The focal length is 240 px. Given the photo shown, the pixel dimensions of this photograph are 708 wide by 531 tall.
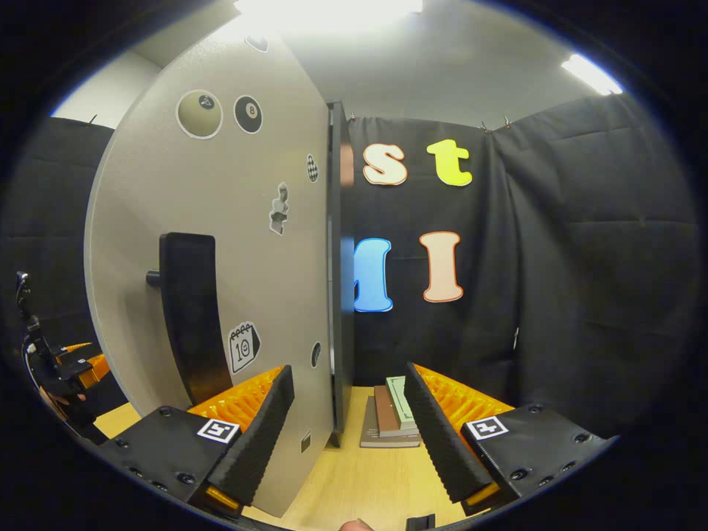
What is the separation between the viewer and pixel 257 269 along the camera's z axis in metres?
0.20

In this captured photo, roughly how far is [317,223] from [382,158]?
648mm

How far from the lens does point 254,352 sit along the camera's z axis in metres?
0.19

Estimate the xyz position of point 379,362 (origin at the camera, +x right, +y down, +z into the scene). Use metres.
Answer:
(0.102, 0.427, 0.840)

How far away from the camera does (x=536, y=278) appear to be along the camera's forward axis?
0.61 m

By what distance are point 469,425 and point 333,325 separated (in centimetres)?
33.1

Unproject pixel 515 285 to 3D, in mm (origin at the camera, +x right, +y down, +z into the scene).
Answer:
(577, 78, 692)

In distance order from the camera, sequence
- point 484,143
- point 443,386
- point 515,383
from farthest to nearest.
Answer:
point 484,143 > point 515,383 > point 443,386

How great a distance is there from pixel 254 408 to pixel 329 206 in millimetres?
335

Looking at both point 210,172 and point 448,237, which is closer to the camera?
point 210,172

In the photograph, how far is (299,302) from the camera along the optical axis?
0.930 feet

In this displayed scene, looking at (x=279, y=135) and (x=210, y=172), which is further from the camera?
(x=279, y=135)

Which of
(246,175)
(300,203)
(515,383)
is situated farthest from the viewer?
(515,383)

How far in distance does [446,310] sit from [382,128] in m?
0.87

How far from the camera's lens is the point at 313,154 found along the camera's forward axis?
30.9cm

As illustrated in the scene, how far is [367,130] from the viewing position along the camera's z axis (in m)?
0.84

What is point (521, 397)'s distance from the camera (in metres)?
0.57

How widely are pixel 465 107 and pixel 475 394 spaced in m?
1.29

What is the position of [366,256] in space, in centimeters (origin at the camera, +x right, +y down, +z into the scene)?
(4.5, -3.6, 81.3)

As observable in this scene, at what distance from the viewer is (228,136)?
0.473ft

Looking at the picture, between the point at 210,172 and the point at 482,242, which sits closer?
the point at 210,172

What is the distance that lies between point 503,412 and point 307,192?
1.051 feet

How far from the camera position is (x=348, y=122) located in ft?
2.77
